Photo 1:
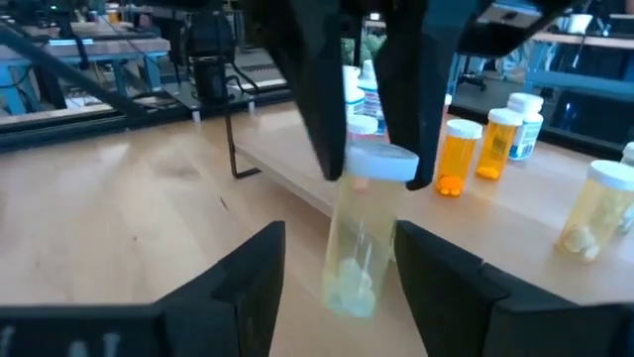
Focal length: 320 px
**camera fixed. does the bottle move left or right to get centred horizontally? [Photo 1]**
left

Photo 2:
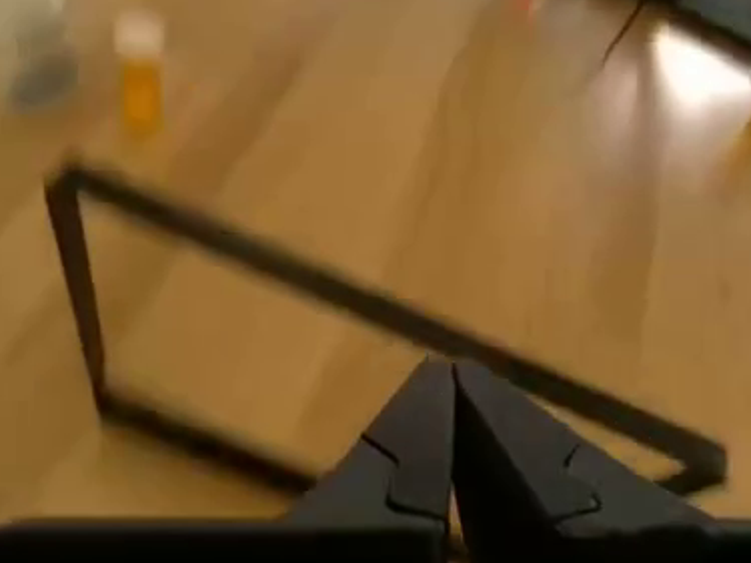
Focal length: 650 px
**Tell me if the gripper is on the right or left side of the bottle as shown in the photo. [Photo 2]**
right

